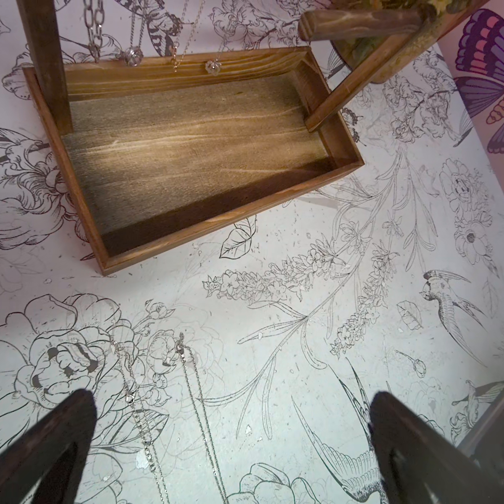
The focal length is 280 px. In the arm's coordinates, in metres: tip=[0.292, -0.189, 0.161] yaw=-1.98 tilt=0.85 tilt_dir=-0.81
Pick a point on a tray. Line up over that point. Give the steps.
Tray: at (189, 149)
Going straight down, the gripper lands at: (157, 367)
Gap right in the image ~ 0.017 m
Gap up in the image ~ 0.190 m
Image right, in the arm's axes = (cos(yaw), sin(yaw)) = (cos(-1.98), sin(-1.98)) = (-0.398, -0.917)
Image up, in the arm's axes = (-sin(yaw), cos(yaw)) = (0.917, -0.398)
Move = gap right * image right + gap up * image up = 0.017 * (-0.398, -0.917) + 0.190 * (0.917, -0.398) = (0.167, -0.091) m
Target = tip + move = (0.292, -0.189) + (0.167, -0.091) = (0.459, -0.280) m
Distance to move = sqrt(0.167**2 + (-0.091)**2) = 0.190 m
Lined up before moving (within 0.02 m)? 0.190 >= 0.02, so no
